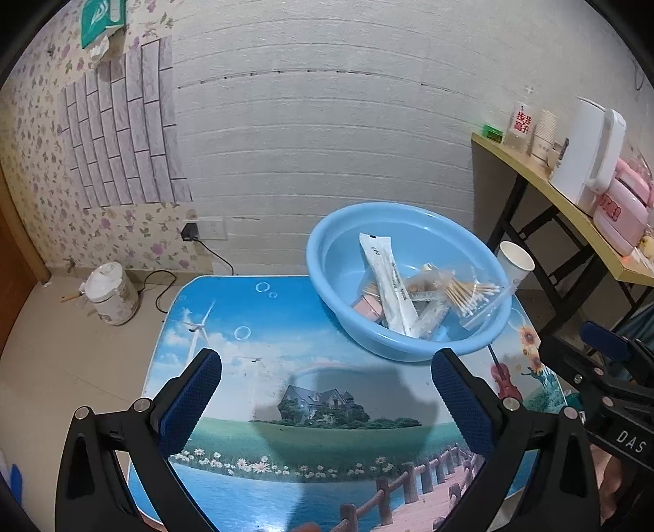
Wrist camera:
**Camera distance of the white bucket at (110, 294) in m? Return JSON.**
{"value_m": 0.755}

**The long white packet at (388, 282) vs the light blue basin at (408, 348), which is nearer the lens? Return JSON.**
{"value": "light blue basin"}

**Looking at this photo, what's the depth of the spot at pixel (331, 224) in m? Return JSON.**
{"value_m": 0.325}

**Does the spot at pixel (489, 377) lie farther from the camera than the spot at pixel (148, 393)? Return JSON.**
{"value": true}

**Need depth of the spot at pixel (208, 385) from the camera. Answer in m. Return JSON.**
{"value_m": 0.090}

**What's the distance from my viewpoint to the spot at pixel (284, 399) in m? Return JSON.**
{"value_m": 0.247}

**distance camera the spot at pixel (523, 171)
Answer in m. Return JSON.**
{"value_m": 0.393}

